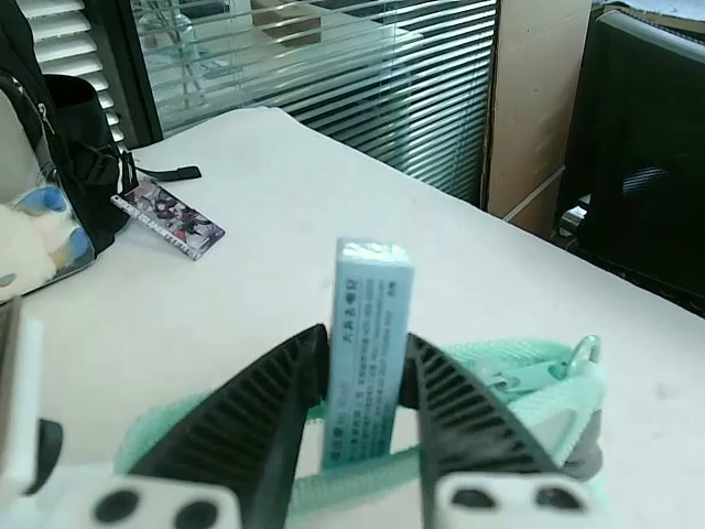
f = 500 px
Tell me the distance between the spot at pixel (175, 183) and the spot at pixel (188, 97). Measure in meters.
0.251 m
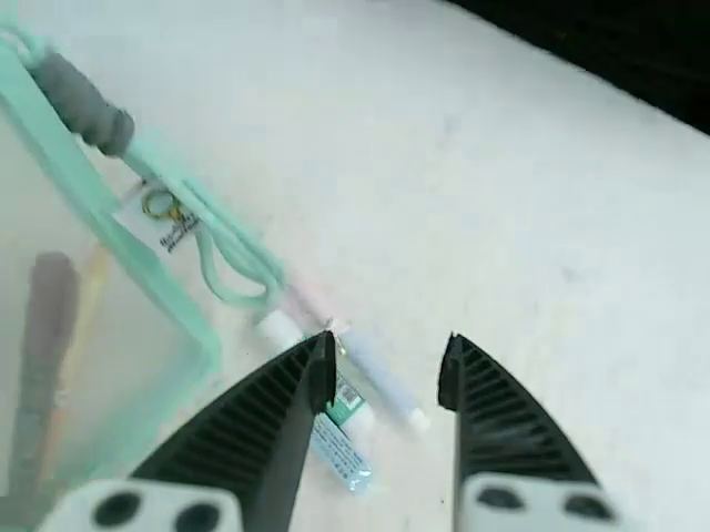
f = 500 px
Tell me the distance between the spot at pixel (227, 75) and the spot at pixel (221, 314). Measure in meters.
0.176 m
